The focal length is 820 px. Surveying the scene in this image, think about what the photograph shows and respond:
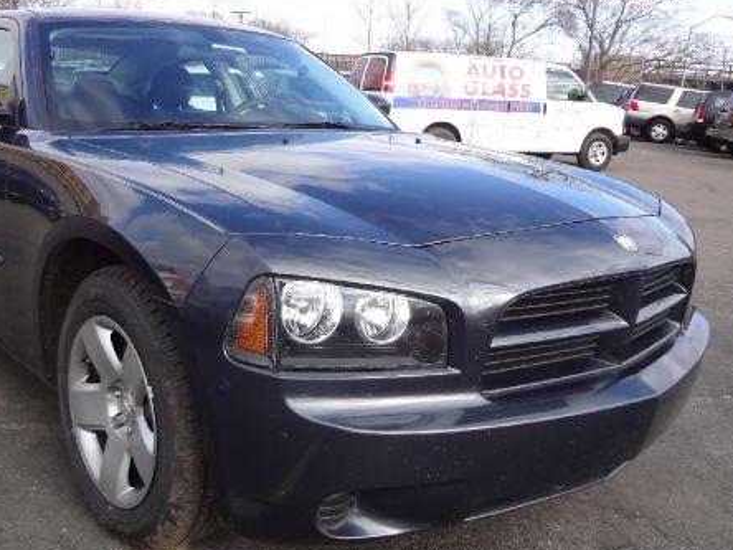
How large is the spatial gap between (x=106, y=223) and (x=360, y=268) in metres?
0.81

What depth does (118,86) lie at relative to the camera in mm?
3054

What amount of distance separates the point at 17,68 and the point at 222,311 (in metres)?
1.77

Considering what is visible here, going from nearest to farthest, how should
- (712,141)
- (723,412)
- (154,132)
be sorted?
(154,132) → (723,412) → (712,141)

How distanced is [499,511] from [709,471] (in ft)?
4.76

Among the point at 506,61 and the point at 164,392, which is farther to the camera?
the point at 506,61

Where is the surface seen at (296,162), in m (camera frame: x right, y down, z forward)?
(-0.22, -0.36, 2.59)

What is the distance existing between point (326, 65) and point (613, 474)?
8.42 ft

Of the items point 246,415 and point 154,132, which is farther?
point 154,132

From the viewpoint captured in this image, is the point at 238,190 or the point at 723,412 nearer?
the point at 238,190

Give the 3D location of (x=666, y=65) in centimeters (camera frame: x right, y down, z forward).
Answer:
(1773, -1246, 4988)

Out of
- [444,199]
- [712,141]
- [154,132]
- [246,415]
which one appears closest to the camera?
[246,415]

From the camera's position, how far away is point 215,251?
1.94 m

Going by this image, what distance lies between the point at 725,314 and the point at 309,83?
3.32 meters

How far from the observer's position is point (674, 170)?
1730 centimetres

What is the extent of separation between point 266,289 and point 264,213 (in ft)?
0.81

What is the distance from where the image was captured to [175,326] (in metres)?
2.01

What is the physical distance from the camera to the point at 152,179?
2285mm

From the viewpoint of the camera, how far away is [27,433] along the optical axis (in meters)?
3.09

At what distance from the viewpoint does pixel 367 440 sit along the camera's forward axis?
1837 mm

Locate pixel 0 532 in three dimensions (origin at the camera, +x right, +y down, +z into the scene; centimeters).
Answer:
(-110, 78, 243)

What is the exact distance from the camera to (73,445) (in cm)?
257

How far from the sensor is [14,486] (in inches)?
106
